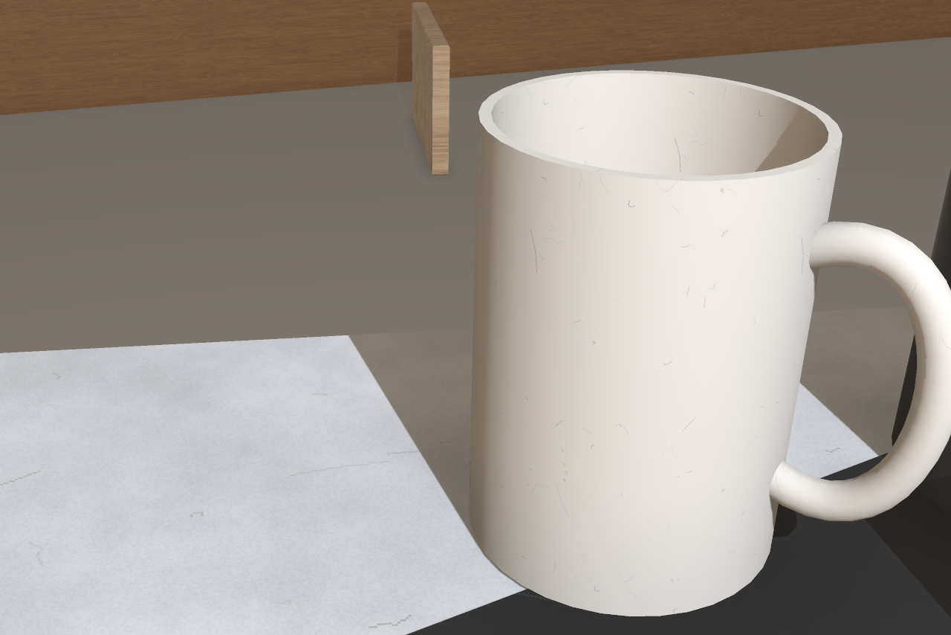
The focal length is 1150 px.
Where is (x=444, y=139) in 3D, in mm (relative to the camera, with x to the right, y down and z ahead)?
(-78, -452, 2913)

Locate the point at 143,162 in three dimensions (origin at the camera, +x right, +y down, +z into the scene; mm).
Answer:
(-866, -404, 2995)

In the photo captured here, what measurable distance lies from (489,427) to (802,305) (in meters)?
0.08

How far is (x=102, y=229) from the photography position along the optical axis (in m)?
2.60

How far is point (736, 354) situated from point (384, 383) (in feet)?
0.52

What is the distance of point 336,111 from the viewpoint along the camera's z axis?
3.43 m

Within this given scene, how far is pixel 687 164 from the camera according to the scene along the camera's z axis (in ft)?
1.02

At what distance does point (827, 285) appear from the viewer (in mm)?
2419

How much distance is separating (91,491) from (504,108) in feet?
0.52

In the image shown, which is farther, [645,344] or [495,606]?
[495,606]

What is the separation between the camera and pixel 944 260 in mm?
314

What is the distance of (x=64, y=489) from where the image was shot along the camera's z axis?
0.33 metres

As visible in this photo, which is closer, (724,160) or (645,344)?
(645,344)

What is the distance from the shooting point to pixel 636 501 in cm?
26.7

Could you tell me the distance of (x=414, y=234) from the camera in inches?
102.78

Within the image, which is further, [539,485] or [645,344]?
[539,485]

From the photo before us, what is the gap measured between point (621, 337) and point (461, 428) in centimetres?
12.0
